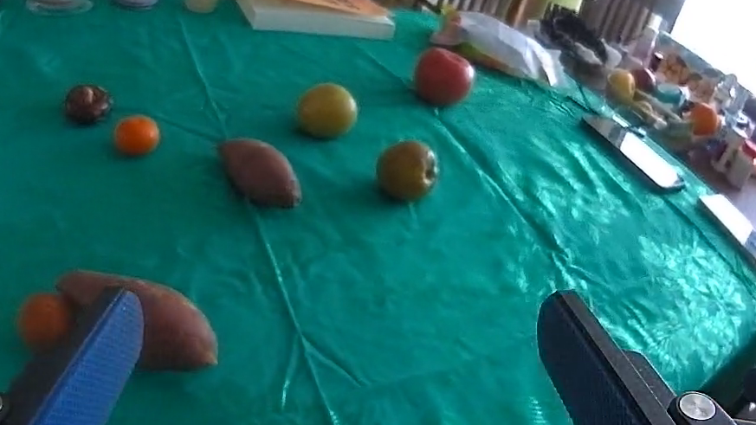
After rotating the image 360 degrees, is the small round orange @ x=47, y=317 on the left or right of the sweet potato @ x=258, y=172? left
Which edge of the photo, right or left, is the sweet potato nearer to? left
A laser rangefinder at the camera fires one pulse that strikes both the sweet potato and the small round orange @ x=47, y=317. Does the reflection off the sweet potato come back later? yes
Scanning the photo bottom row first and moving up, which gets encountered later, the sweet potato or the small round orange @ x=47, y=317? the sweet potato
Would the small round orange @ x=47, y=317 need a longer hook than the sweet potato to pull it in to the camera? no
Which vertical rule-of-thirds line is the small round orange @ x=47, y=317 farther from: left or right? right
